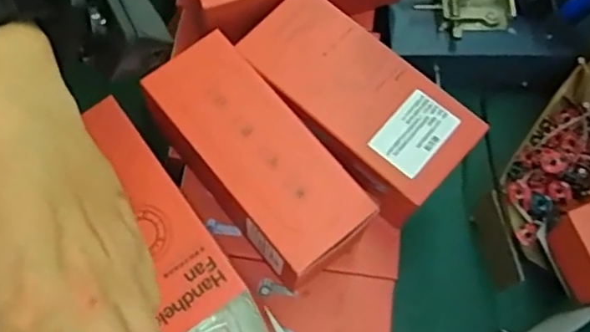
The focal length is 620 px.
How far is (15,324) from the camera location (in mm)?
205

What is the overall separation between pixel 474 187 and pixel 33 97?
451 mm

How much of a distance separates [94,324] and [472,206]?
0.44 metres

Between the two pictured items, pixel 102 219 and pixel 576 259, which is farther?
pixel 576 259

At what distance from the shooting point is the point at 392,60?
0.48 metres

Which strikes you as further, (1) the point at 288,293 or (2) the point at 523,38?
(2) the point at 523,38

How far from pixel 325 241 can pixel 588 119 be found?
328 mm

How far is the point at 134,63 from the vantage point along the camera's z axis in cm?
26.4

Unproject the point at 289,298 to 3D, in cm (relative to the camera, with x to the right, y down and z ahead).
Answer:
(-0.5, 10.4, 48.8)

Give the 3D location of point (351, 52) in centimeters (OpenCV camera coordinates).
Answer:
(4.3, -8.8, 48.3)

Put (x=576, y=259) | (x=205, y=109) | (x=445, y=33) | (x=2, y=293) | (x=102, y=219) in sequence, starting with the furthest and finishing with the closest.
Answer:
1. (x=445, y=33)
2. (x=576, y=259)
3. (x=205, y=109)
4. (x=102, y=219)
5. (x=2, y=293)

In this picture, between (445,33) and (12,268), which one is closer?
(12,268)

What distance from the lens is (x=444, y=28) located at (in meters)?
0.58

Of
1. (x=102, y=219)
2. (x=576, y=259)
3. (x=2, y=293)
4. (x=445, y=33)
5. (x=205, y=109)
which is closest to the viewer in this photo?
(x=2, y=293)

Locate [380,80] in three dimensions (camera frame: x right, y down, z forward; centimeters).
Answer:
(6.5, -6.5, 47.6)

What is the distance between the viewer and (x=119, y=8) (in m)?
0.25

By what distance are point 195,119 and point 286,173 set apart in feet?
0.26

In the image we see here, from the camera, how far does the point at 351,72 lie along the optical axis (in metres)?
0.48

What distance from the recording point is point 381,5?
0.59m

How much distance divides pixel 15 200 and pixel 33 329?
4.6 cm

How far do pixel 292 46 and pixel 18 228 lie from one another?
0.30 m

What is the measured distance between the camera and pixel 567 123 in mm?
606

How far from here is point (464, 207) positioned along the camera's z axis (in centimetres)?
60.3
